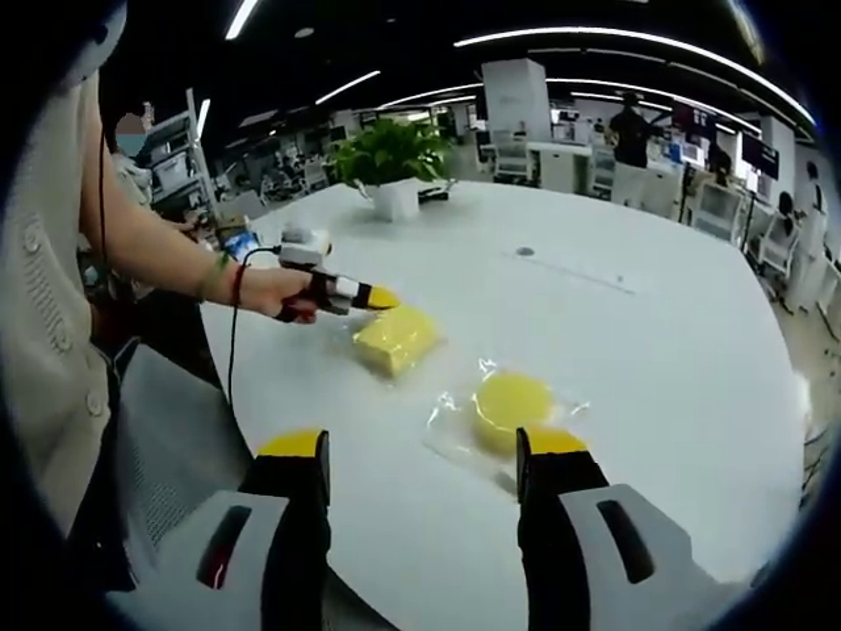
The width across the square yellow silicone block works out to 9.6 cm.
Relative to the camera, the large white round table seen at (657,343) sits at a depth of 29.5 cm.
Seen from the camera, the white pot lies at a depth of 79.3 cm.
